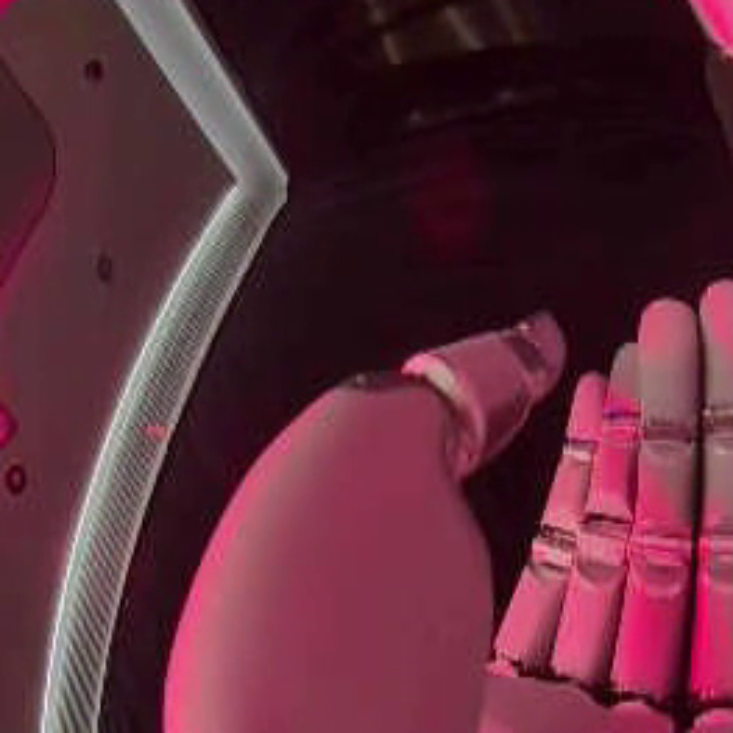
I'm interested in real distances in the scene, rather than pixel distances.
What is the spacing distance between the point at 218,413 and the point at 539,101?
1337 mm

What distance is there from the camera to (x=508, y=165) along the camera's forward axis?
99.1 cm

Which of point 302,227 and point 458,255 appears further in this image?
point 302,227

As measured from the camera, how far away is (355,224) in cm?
129.0

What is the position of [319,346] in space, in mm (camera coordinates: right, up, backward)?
(-134, 45, -1085)

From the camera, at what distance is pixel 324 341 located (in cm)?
108.4

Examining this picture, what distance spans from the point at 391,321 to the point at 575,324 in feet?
1.483

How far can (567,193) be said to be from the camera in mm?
820

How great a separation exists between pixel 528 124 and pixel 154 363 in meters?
1.510

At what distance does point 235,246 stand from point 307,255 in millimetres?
493

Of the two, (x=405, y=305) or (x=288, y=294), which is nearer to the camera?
(x=405, y=305)

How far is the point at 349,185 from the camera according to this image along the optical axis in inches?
57.68

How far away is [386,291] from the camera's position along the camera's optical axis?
3.359ft

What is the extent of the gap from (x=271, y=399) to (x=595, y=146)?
1067mm

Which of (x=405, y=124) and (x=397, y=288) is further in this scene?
(x=405, y=124)

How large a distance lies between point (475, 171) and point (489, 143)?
0.392 feet

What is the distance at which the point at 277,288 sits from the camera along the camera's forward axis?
1.413 meters

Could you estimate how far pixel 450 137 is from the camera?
1.226 meters

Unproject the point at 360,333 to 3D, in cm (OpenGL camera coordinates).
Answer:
(-1.6, 7.0, -100.3)

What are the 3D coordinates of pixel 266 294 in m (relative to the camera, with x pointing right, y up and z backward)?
(-0.385, 0.224, -1.447)

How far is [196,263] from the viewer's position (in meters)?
1.592
